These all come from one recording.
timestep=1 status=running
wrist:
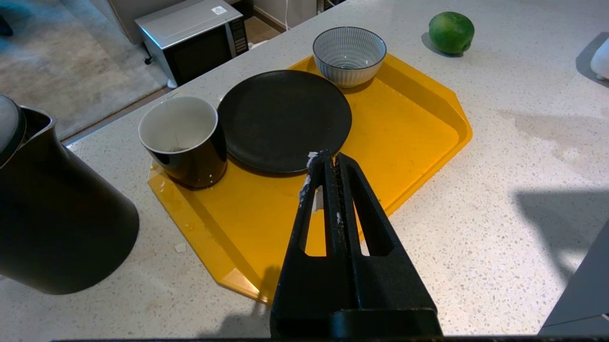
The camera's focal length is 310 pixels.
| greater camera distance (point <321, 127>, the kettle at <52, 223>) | Point <321, 127> |
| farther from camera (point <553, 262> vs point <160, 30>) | Point <160, 30> |
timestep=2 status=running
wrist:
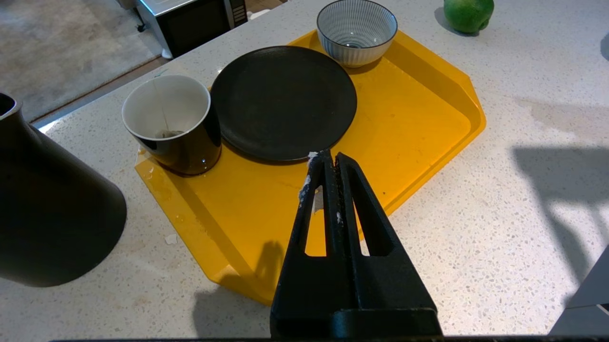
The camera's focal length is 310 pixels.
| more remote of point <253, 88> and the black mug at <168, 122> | Point <253, 88> |
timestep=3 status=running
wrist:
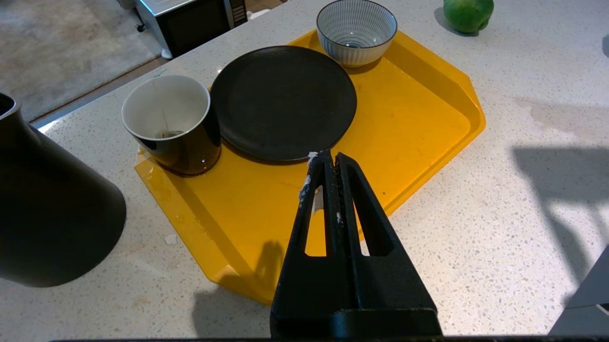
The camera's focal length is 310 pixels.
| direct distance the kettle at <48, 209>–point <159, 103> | 6.0 in |
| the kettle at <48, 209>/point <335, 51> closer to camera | The kettle at <48, 209> |
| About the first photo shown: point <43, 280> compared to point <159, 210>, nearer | Point <43, 280> |
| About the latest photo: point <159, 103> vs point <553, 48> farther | Point <553, 48> |
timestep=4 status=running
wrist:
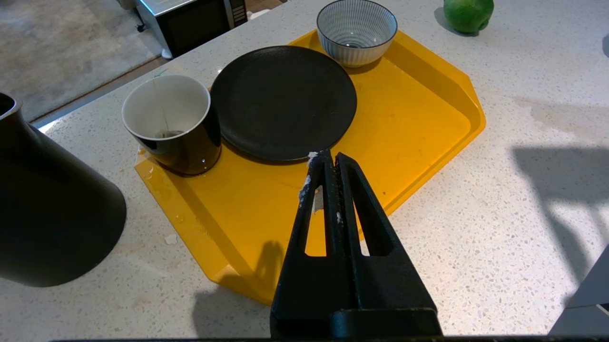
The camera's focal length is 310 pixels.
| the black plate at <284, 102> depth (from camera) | 17.2 in |
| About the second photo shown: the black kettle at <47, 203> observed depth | 10.4 in |
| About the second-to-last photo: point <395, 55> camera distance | 19.1 in |
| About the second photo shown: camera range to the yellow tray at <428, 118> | 17.3 in |
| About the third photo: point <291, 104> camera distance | 17.1 in |
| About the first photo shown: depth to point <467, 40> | 21.5 in |
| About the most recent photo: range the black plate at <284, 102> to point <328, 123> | 2.8 in |
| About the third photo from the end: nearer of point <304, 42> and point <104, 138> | Point <104, 138> |
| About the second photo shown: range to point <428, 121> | 17.2 in |
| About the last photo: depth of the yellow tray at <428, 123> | 17.1 in |
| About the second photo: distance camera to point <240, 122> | 16.3 in |
